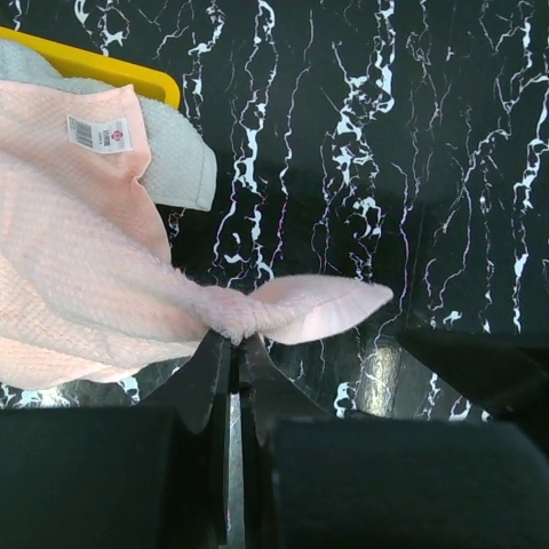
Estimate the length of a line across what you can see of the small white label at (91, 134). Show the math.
Physical size ≈ 4.5 cm
Edges: (69, 134), (130, 136)
Size in pixels = √((130 − 69)² + (136 − 134)²) = 61 px
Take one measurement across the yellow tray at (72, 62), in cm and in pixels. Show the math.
Physical size ≈ 2.2 cm
Edges: (69, 76), (77, 48)
Size in pixels = √((77 − 69)² + (76 − 48)²) = 29 px
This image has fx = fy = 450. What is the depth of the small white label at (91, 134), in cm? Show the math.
Distance from the camera = focal length × physical size ÷ size in pixels = 450 × 4.5 ÷ 61 = 33.2 cm
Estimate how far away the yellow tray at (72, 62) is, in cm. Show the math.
Distance from the camera = focal length × physical size ÷ size in pixels = 450 × 2.2 ÷ 29 = 34.1 cm
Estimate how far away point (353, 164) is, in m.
0.457
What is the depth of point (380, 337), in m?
0.457
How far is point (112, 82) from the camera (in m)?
0.361
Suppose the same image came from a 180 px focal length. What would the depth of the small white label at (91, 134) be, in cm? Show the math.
Distance from the camera = focal length × physical size ÷ size in pixels = 180 × 4.5 ÷ 61 = 13.3 cm
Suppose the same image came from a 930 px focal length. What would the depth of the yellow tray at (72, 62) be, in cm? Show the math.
Distance from the camera = focal length × physical size ÷ size in pixels = 930 × 2.2 ÷ 29 = 70.6 cm
